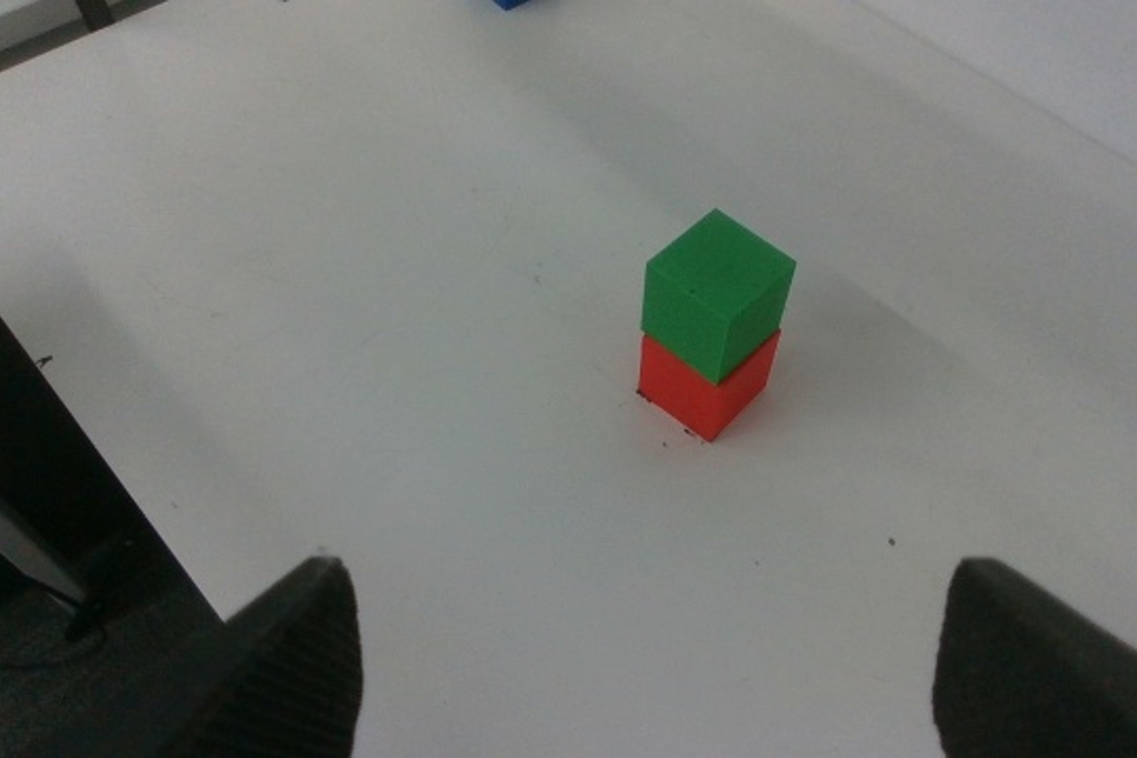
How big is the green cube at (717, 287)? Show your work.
Real size: about 6.6 cm
Edges: (672, 350), (755, 236)
Size in pixels = sqrt((755 - 672)^2 + (350 - 236)^2) = 141 px
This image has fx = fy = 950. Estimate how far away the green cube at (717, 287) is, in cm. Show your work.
Depth = focal length * real size / size in pixels = 950 * 6.6 / 141 = 44.5 cm
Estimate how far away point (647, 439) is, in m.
0.505
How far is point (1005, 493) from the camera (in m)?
0.498
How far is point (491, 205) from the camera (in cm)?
60.1
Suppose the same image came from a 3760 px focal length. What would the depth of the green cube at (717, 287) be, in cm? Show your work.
Depth = focal length * real size / size in pixels = 3760 * 6.6 / 141 = 176.0 cm
